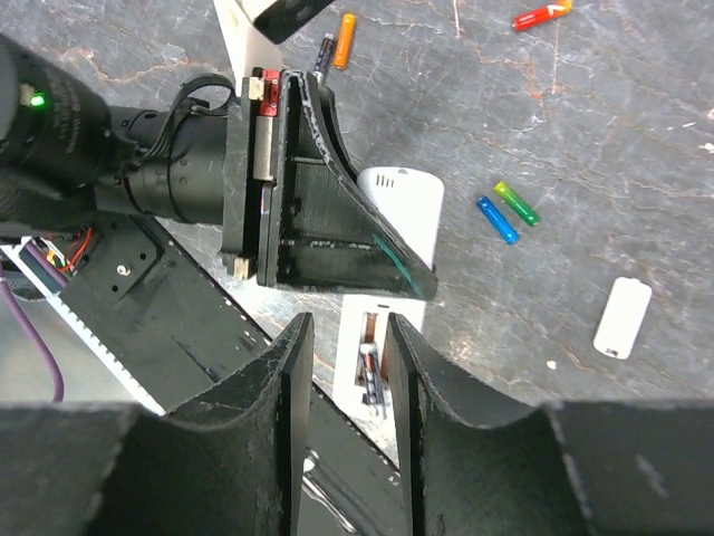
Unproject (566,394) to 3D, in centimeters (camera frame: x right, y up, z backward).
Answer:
(16.8, -10.0, -34.5)

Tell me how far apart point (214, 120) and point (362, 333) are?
0.430ft

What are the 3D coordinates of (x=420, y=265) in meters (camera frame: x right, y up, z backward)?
(0.032, 0.002, -0.213)

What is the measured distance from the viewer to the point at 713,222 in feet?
1.08

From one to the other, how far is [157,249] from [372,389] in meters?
0.25

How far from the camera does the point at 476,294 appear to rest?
1.161 feet

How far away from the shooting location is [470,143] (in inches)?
13.90

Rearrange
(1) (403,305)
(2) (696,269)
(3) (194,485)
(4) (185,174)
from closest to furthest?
(3) (194,485) → (4) (185,174) → (1) (403,305) → (2) (696,269)

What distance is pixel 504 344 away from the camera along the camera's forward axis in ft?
1.15

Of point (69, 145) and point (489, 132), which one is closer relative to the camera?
point (69, 145)

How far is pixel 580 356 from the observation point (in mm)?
343

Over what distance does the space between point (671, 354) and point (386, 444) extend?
235 millimetres

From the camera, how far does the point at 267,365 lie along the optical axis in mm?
98

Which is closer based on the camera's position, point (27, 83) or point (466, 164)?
point (27, 83)

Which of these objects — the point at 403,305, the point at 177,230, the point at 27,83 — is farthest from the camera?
the point at 177,230

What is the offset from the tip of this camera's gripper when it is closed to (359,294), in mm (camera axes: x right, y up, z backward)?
(5, 6, -66)

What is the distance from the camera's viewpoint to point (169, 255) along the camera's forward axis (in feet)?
1.28

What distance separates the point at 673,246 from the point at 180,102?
358 millimetres

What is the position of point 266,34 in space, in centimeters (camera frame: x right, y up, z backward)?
(-4.2, 11.0, -20.3)

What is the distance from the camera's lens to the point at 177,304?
38.9cm

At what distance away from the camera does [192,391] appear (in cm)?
38.7

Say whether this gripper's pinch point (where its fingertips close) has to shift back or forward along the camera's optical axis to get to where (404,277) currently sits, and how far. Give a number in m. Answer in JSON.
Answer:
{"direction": "forward", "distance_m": 0.065}

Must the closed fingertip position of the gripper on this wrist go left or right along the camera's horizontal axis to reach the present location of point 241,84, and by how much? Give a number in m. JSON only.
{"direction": "left", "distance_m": 0.046}

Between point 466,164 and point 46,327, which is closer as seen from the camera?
point 466,164

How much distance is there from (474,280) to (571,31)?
21.1cm

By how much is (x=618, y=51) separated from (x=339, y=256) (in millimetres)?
294

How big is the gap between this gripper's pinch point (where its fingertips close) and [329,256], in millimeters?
71
